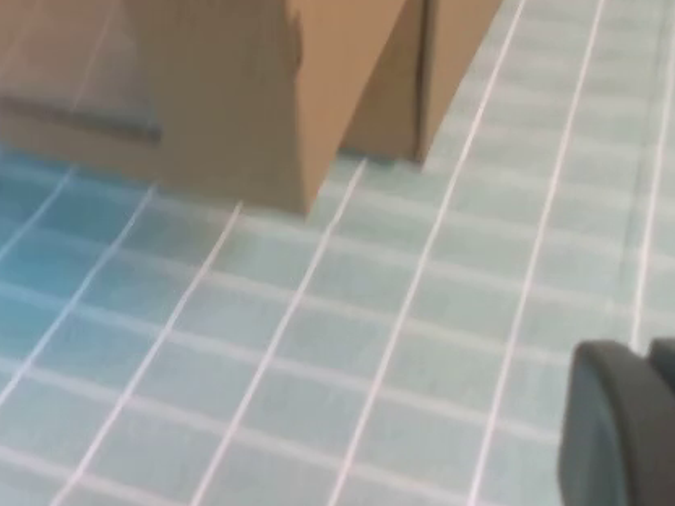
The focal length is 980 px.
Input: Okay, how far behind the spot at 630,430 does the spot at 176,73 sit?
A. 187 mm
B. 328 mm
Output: A
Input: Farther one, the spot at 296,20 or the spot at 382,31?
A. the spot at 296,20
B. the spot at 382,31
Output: B
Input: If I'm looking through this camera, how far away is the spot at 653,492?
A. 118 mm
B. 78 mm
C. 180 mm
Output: B
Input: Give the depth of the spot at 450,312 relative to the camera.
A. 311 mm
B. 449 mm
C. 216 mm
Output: B
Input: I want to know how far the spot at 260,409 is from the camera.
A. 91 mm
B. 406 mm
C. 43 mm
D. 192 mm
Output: B
